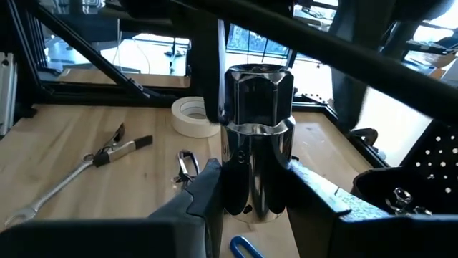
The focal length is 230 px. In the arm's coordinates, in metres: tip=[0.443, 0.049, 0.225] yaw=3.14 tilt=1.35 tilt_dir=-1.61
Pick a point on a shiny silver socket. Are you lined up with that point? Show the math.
Shiny silver socket: pixel (255, 140)
Going straight down, the gripper lands at: (255, 170)
Offset right in the picture ≈ -0.007 m
Offset up in the picture ≈ -0.014 m (measured in the arm's xy plane; from this camera angle, the point appears above the landing spot)
Picture right, in the arm's axes = (cos(yaw), sin(yaw)) = (cos(3.14), sin(3.14)) = (-1.000, 0.002)
Picture up, in the arm's axes = (-sin(yaw), cos(yaw)) = (-0.002, -1.000)
Move = offset right · picture right + offset up · picture up = -0.007 · (-1.000, 0.002) + (-0.014) · (-0.002, -1.000) = (0.007, 0.014) m
Target = tip + move = (0.443, 0.049) + (0.007, 0.014) = (0.450, 0.063) m
Distance to move = √(0.007² + 0.014²) = 0.016 m
Lined up (within 0.02 m)? 0.016 < 0.02, so yes
